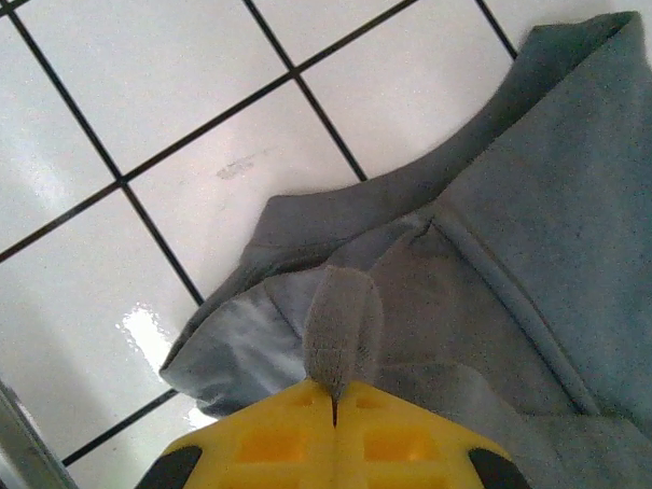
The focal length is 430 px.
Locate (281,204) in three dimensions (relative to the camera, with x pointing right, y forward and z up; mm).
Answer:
(-21, 208, 20)

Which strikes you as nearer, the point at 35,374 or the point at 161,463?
the point at 161,463

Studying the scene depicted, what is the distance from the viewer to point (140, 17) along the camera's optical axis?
0.208 m

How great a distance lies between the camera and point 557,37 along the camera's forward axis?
21.3 centimetres

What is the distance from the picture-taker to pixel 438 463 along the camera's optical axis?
61 millimetres

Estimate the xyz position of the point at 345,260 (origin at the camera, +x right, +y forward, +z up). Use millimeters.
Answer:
(9, 206, -8)

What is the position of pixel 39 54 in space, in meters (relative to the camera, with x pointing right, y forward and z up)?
(-0.139, 0.205, 0.092)

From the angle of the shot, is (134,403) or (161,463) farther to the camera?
(134,403)

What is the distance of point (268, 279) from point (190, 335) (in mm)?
56

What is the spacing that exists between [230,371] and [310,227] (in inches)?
3.01

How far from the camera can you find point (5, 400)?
202mm

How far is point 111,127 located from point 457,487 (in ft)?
0.701

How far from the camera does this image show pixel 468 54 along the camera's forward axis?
0.706 feet

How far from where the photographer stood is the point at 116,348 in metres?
0.205

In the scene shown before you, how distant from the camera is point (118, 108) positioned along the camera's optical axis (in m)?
0.207

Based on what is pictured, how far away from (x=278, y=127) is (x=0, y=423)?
19.4 cm

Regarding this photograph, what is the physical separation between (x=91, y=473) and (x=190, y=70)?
20.3 cm

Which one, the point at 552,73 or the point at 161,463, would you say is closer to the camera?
the point at 161,463

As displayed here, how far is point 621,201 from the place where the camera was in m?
0.212

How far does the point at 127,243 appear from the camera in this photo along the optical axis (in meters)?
0.206

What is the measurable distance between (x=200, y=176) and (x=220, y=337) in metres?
0.079
